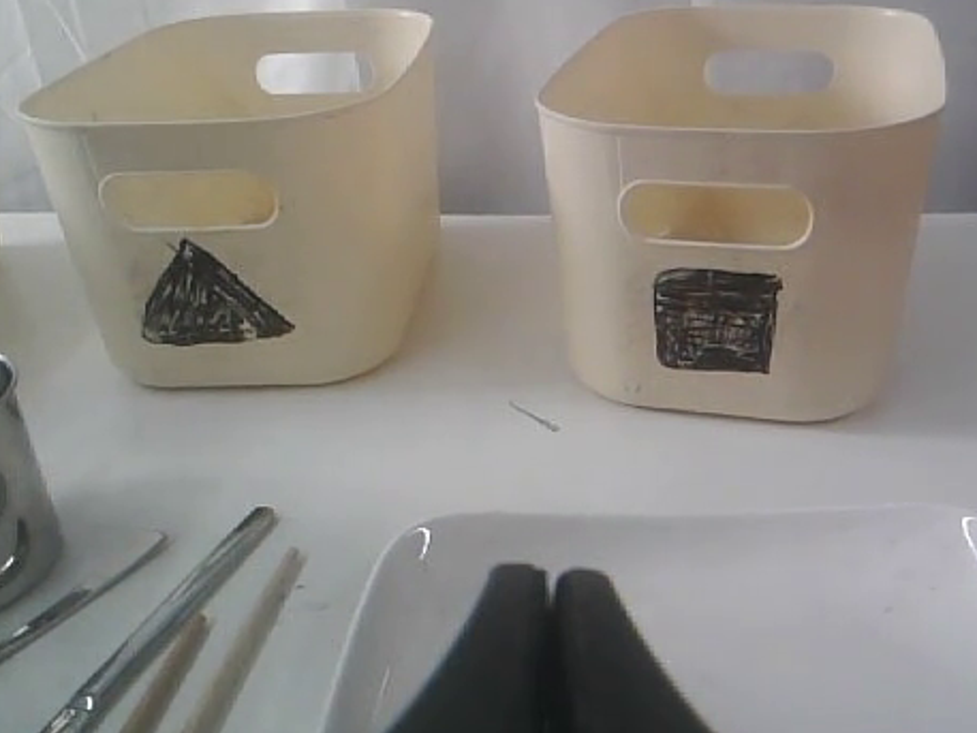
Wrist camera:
Q1. To center the plate at pixel [828, 678] on the gripper's axis, what sideways and vertical motion is required?
A1. right 10.0 cm / down 16.3 cm

Q2. Estimate depth: the plate at pixel [828, 678].
A2. about 36.9 cm

